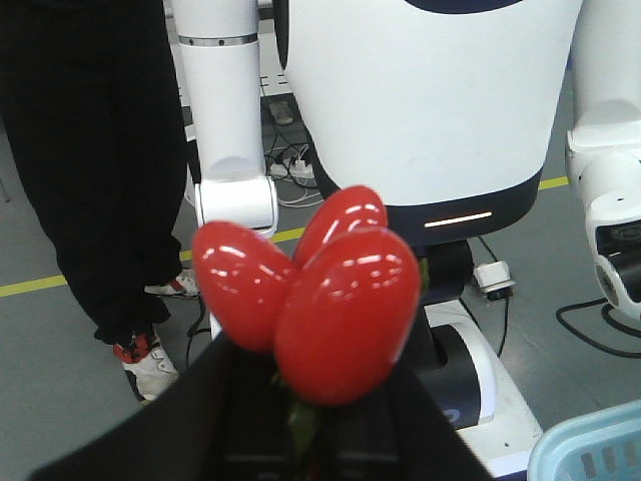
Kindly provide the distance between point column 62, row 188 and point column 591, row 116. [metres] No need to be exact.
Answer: 0.90 metres
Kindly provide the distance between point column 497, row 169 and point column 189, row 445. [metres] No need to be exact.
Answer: 0.50 metres
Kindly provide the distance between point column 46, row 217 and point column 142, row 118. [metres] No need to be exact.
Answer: 0.29 metres
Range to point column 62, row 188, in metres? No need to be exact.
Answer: 0.97 metres
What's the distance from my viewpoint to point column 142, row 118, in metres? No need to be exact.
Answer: 0.99 metres
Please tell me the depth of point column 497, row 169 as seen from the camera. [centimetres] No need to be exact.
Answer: 52 centimetres
